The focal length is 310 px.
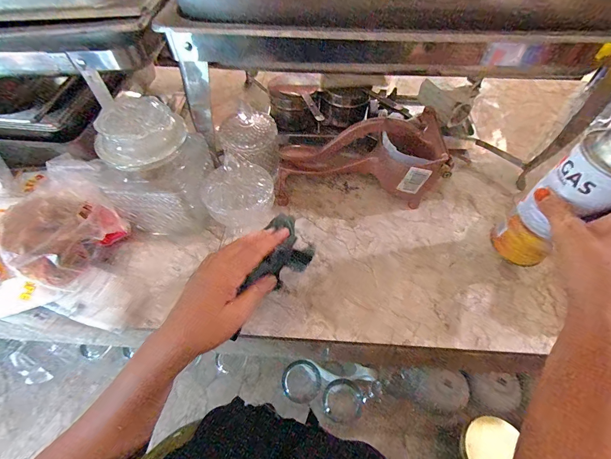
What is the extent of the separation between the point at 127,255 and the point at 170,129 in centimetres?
18.0

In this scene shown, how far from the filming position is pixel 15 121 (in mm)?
409

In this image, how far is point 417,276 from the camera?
40.5 centimetres

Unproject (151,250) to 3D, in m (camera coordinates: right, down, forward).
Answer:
(-0.211, 0.029, 0.425)

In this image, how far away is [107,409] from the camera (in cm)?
29.1

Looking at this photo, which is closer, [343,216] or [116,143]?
[116,143]

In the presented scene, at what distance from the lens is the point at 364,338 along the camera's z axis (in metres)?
0.366

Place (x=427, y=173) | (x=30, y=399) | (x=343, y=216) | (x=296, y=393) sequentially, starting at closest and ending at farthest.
(x=427, y=173)
(x=343, y=216)
(x=296, y=393)
(x=30, y=399)

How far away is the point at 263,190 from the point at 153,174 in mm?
130

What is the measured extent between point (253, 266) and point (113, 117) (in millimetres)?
227

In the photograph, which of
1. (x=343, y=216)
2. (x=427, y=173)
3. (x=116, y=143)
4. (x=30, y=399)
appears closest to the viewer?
(x=116, y=143)

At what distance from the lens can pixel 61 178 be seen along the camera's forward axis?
0.406 m

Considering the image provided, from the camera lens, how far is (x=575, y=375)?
0.886 feet

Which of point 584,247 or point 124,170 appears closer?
point 584,247

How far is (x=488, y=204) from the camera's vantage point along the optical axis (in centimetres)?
48.6

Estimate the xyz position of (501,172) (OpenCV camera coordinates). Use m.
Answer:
(0.322, -0.094, 0.511)

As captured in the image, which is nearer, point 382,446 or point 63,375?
point 382,446

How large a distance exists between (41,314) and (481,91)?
84.3 centimetres

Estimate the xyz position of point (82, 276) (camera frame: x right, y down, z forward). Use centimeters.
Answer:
(-27.1, 5.7, 37.7)

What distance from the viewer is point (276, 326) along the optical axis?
375mm

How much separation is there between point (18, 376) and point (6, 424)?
0.083m

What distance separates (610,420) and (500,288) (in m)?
0.170

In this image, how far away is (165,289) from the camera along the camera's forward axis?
40.4 cm
